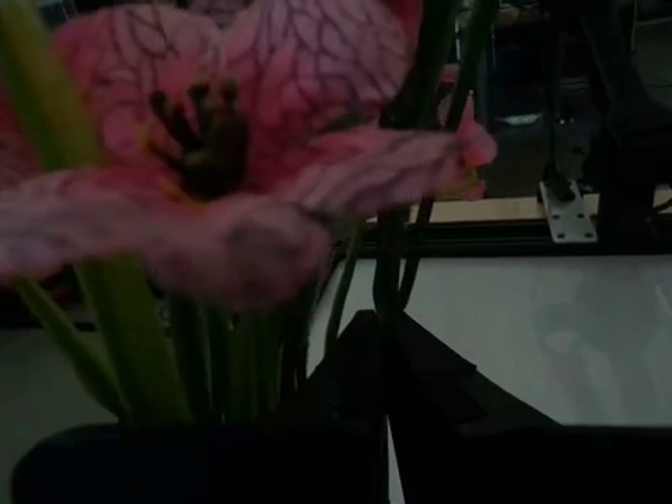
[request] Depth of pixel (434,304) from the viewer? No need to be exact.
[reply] 21 in
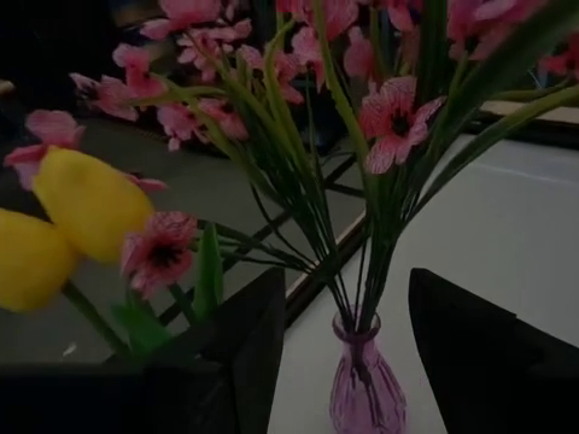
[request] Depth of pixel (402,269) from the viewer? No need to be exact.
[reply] 20 in
